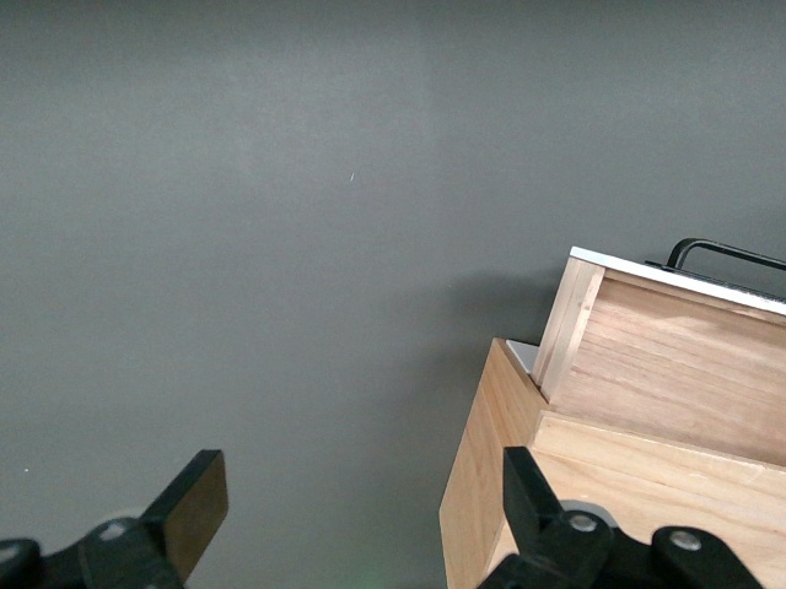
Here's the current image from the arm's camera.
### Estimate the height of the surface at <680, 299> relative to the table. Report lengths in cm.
Relative to the table, the height of the surface at <680, 299> is 12.7 cm.

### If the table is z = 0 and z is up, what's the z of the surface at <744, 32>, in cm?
The surface at <744, 32> is 0.0 cm above the table.

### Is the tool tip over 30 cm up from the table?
Yes

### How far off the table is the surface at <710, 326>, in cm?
Measured up from the table, the surface at <710, 326> is at 12.7 cm.

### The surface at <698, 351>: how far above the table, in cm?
The surface at <698, 351> is 12.7 cm above the table.

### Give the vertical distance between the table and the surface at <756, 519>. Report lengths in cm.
The surface at <756, 519> is 21.2 cm above the table.

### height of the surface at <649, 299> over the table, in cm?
Measured up from the table, the surface at <649, 299> is at 12.5 cm.

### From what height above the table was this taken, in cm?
The lens's height over the table is 55.8 cm.

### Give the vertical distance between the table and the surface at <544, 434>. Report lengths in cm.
Relative to the table, the height of the surface at <544, 434> is 21.1 cm.

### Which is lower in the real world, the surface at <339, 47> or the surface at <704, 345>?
Of the surface at <339, 47> and the surface at <704, 345>, the surface at <339, 47> is lower.

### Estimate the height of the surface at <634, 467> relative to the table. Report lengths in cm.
Relative to the table, the height of the surface at <634, 467> is 21.2 cm.

